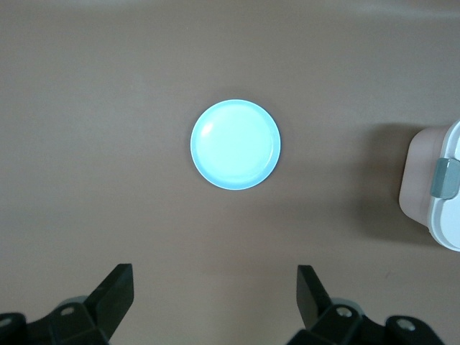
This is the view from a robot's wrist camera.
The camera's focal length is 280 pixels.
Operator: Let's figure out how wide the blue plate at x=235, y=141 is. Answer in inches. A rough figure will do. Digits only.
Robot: 7
